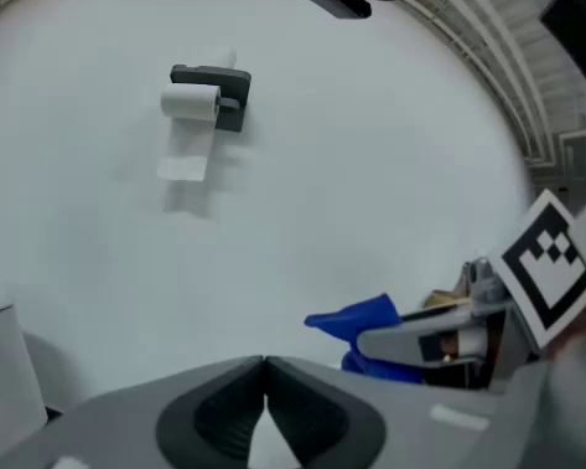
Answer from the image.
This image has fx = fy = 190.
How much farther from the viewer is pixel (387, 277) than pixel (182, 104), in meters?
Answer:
0.281
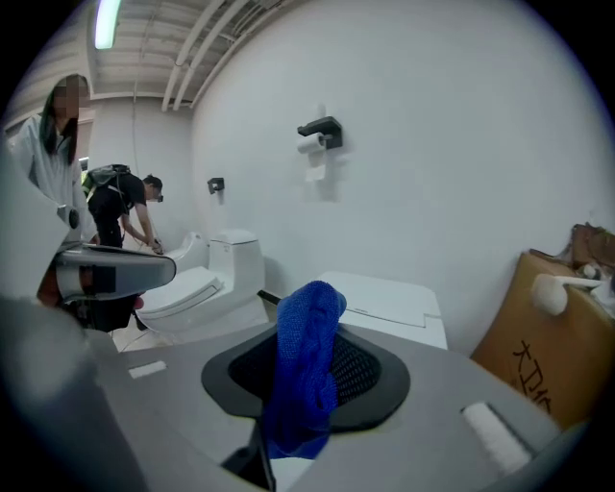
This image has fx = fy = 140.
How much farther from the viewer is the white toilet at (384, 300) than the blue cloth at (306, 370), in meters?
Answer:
0.312
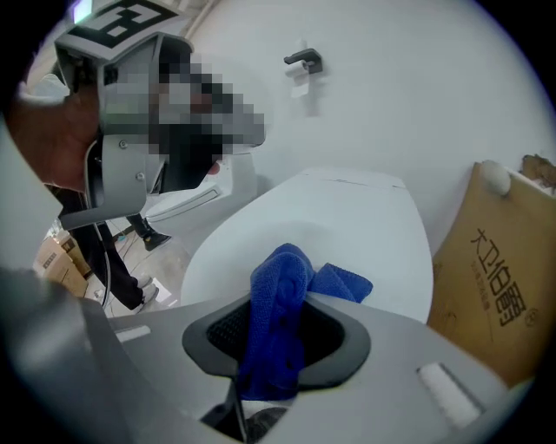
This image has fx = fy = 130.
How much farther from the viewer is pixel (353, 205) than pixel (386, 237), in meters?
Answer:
0.087
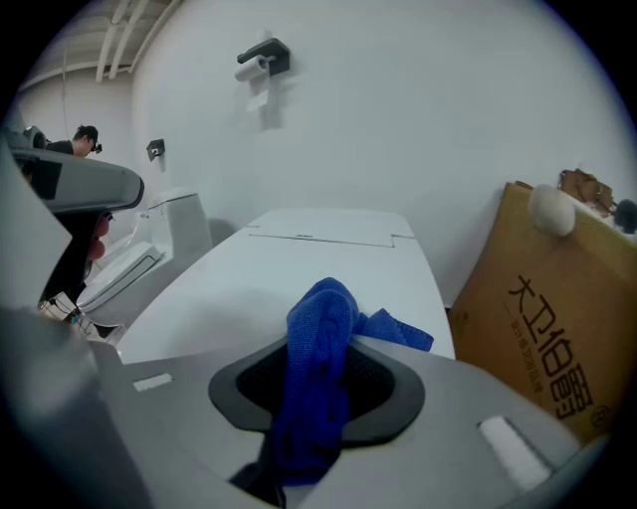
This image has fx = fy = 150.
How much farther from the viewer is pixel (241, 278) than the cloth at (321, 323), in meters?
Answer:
0.117
